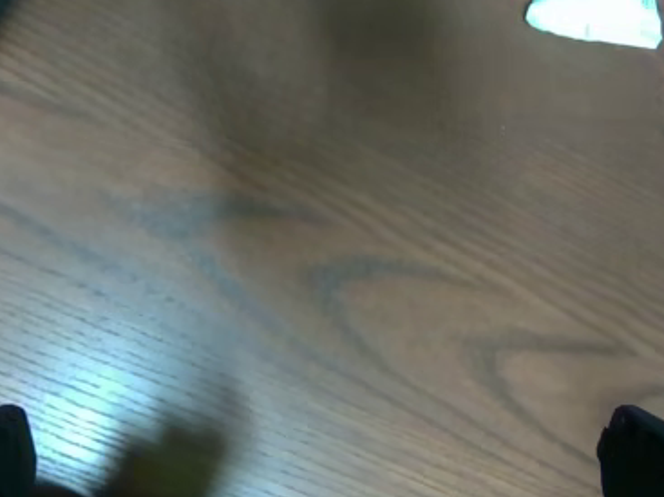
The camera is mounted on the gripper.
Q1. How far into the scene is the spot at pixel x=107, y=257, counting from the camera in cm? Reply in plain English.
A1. 31.6cm, roughly.

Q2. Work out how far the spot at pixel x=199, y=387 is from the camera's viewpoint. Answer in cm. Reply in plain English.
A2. It's roughly 32.6cm from the lens.

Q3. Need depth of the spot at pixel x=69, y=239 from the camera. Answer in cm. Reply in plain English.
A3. It's about 31.1cm away.

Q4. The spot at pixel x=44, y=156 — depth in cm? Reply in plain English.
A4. It's roughly 30.8cm from the lens.

